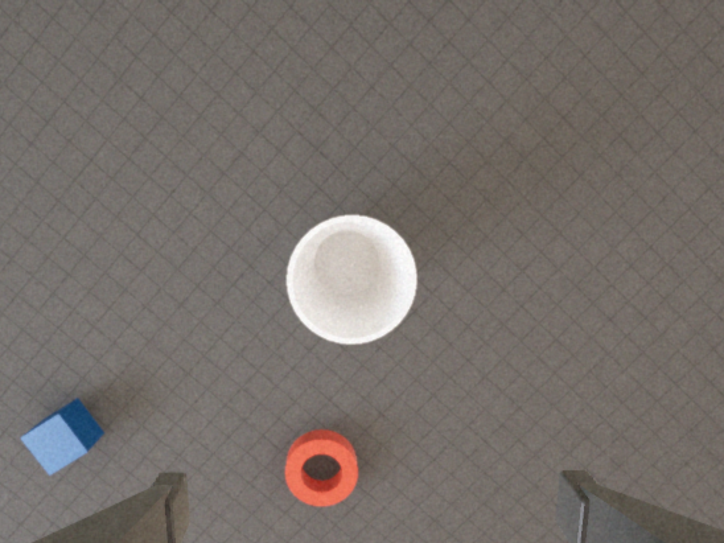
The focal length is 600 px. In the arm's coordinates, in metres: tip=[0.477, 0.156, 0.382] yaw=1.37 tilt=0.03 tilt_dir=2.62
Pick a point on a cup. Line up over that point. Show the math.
Cup: at (352, 279)
Where the gripper would land: (341, 294)
Gap right in the image ≈ 0.007 m
Gap up in the image ≈ 0.012 m
Image right, in the arm's axes = (cos(yaw), sin(yaw)) = (cos(1.37), sin(1.37)) = (0.199, 0.980)
Image up, in the arm's axes = (-sin(yaw), cos(yaw)) = (-0.980, 0.199)
Move = gap right × image right + gap up × image up = 0.007 × (0.199, 0.980) + 0.012 × (-0.980, 0.199) = (-0.010, 0.009) m
New position = tip + move = (0.477, 0.156) + (-0.010, 0.009) = (0.467, 0.165) m
Length of the move = √((-0.010)² + 0.009²) = 0.013 m
Already lined up (within 0.02 m)? 0.013 < 0.02, so yes
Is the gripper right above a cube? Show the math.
Cube: at (62, 436)
Where the gripper would land: (341, 294)
Gap right in the image ≈ -0.203 m
Gap up in the image ≈ -0.097 m
Image right, in the arm's axes = (cos(yaw), sin(yaw)) = (cos(1.37), sin(1.37)) = (0.199, 0.980)
Image up, in the arm's axes = (-sin(yaw), cos(yaw)) = (-0.980, 0.199)
Move = gap right × image right + gap up × image up = -0.203 × (0.199, 0.980) + (-0.097) × (-0.980, 0.199) = (0.055, -0.218) m
New position = tip + move = (0.477, 0.156) + (0.055, -0.218) = (0.532, -0.062) m
Length of the move = √(0.055² + (-0.218)²) = 0.225 m
Lined up (within 0.02 m)? 0.225 ≥ 0.02, so no
